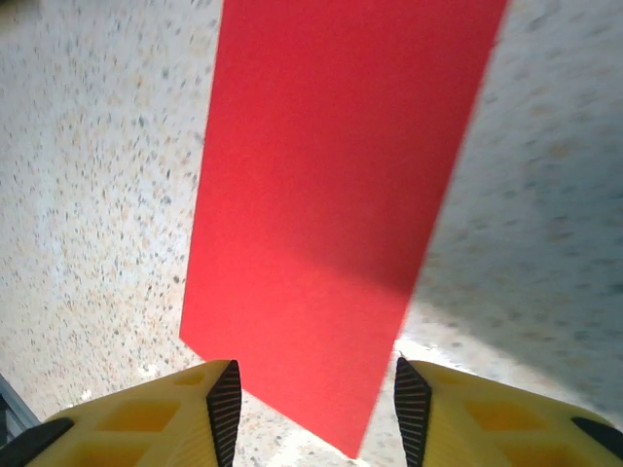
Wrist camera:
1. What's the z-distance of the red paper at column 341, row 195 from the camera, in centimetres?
12.3
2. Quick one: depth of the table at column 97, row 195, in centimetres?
20.5
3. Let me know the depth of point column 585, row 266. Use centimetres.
8.9
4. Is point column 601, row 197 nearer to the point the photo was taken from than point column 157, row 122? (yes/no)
yes
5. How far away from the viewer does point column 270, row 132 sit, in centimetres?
13.5
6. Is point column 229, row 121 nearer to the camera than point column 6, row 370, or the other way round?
point column 229, row 121
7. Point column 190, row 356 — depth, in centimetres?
18.1
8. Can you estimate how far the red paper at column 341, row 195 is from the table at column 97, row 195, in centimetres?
15.1
